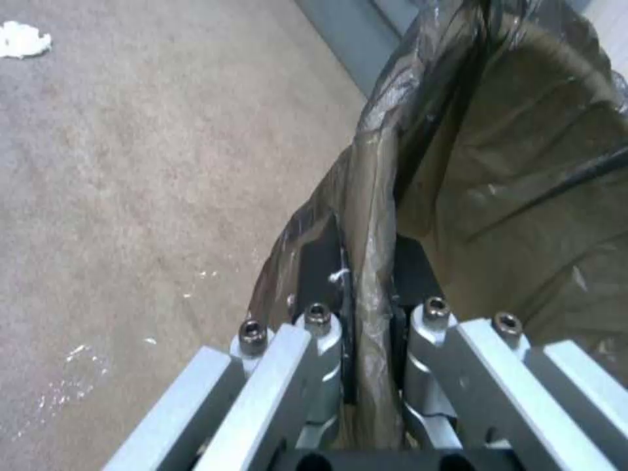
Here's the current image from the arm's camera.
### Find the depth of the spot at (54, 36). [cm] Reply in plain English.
Measured from the camera, the spot at (54, 36) is 59 cm away.

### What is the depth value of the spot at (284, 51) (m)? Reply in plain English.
The z-distance from the camera to the spot at (284, 51) is 0.86 m.

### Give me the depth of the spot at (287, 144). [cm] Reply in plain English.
The spot at (287, 144) has a depth from the camera of 72 cm.

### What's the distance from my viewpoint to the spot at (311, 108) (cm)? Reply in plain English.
The camera is separated from the spot at (311, 108) by 80 cm.

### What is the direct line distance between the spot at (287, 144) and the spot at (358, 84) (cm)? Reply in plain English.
The real-world distance between the spot at (287, 144) and the spot at (358, 84) is approximately 33 cm.

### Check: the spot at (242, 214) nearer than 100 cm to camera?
Yes

